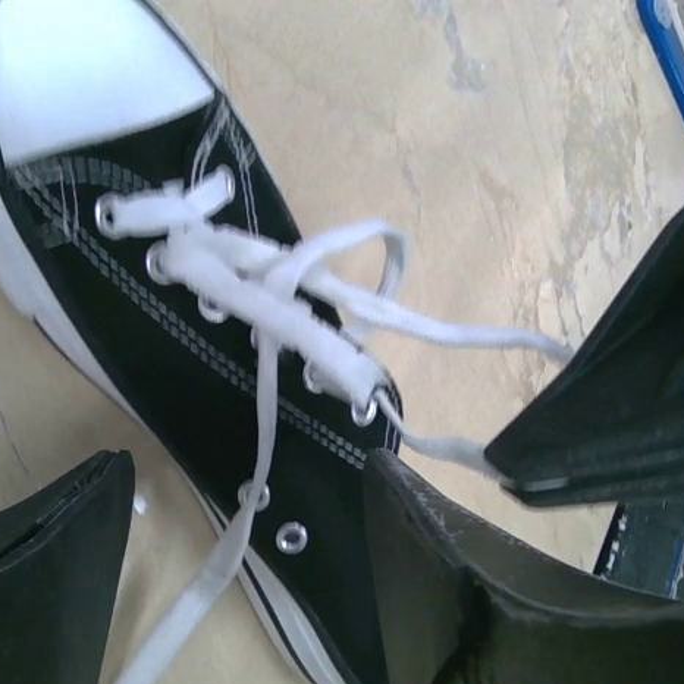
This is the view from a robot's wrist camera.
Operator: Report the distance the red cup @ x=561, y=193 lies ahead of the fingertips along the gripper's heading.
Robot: I can't answer that: there isn't a red cup in the photo.
